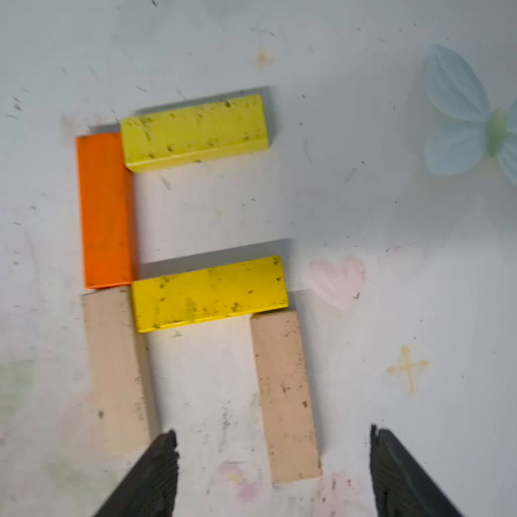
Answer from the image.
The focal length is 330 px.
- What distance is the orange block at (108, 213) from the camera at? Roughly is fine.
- About 0.20 metres.
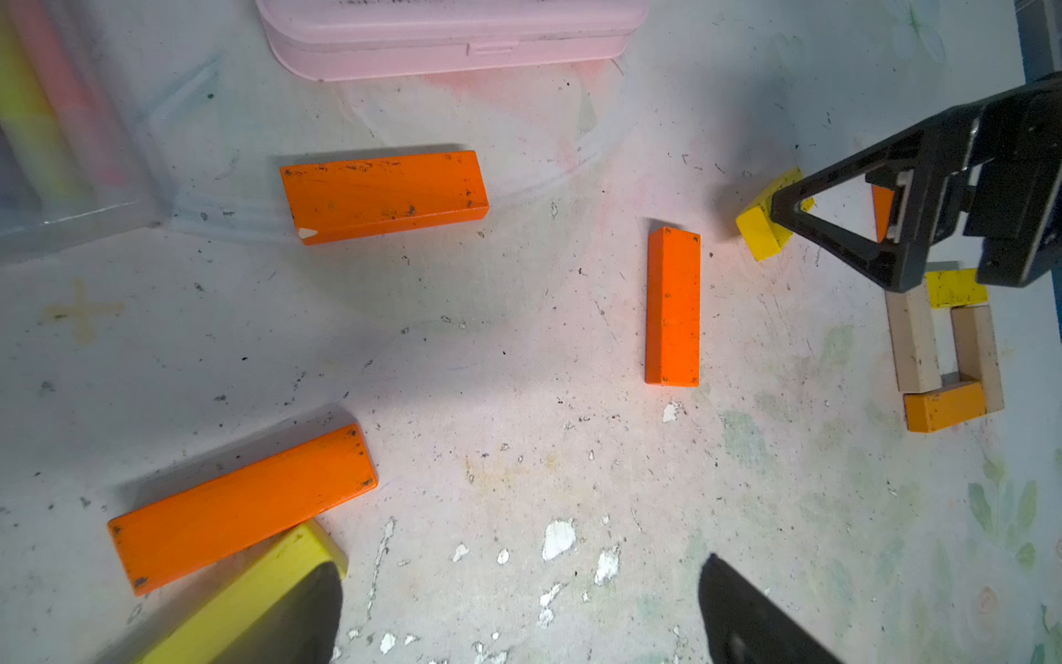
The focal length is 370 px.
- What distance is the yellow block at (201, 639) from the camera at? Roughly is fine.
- About 0.14 metres.
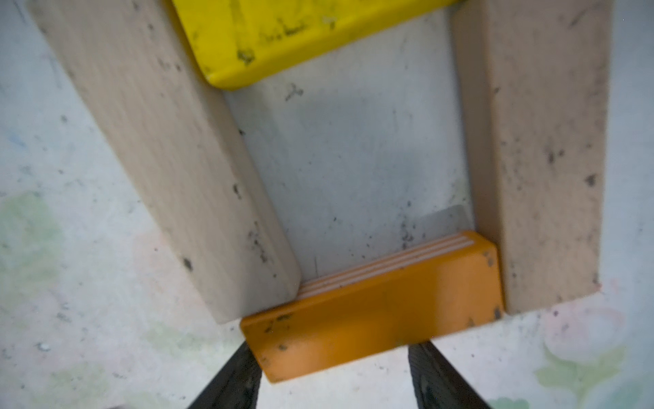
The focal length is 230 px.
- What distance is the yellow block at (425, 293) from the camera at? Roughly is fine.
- About 0.07 metres.
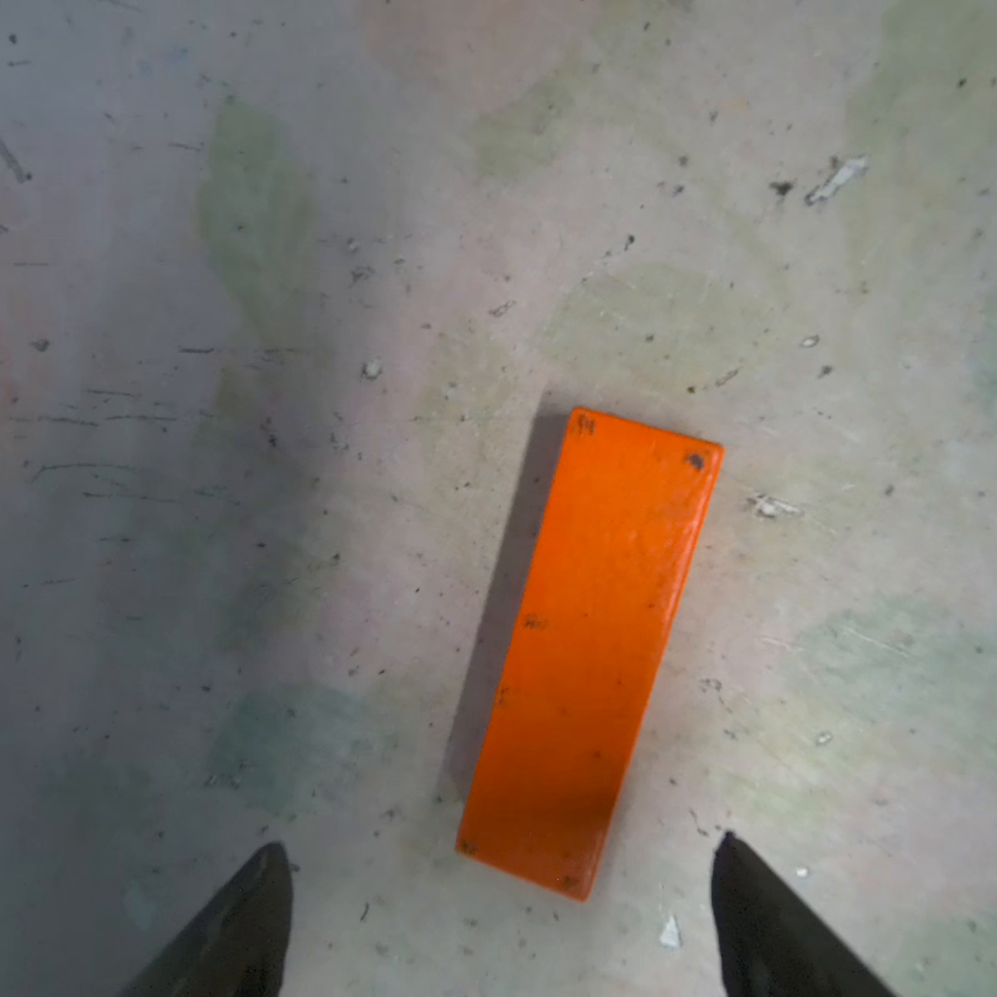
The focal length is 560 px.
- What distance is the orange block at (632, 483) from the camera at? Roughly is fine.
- About 0.10 metres.
